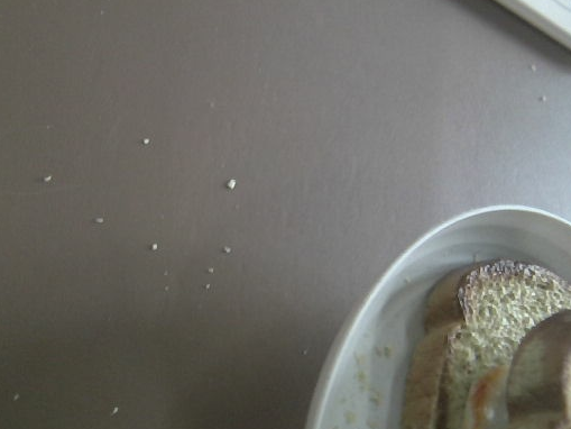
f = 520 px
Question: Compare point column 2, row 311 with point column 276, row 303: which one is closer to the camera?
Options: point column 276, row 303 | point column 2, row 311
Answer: point column 2, row 311

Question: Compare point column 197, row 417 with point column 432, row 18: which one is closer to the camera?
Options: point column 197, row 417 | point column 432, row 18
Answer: point column 197, row 417

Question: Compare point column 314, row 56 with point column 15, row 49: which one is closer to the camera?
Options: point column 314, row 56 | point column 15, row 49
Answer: point column 15, row 49

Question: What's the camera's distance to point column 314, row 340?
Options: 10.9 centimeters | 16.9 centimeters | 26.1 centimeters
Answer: 26.1 centimeters

